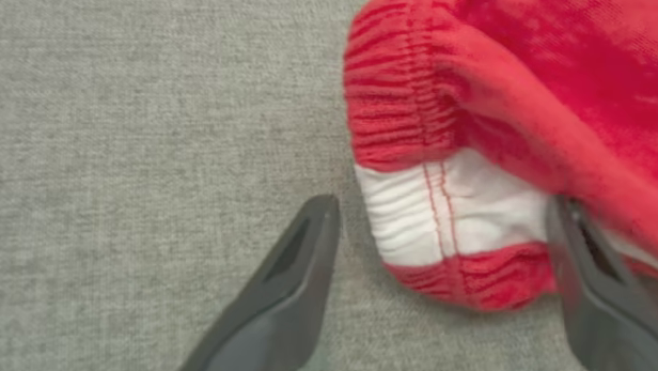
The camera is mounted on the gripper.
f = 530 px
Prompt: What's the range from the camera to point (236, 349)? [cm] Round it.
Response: 7 centimetres.

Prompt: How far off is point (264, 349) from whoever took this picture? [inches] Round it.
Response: 3 inches.

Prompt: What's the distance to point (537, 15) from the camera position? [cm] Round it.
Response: 10 centimetres.

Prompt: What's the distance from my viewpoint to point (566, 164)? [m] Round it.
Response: 0.09 metres.

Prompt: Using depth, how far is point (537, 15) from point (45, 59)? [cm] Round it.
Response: 12 centimetres.

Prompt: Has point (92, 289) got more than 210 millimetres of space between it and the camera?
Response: No.

